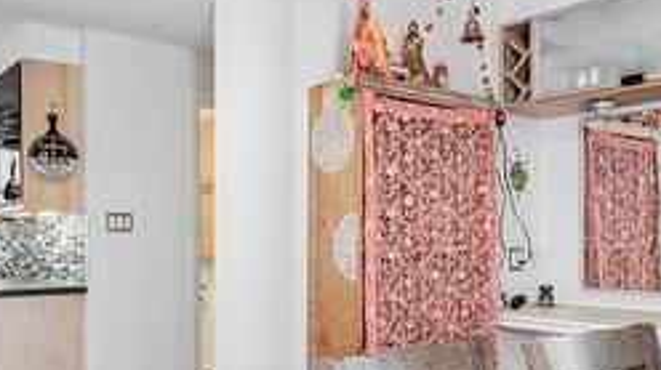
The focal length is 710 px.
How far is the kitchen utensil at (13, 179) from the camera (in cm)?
422.3
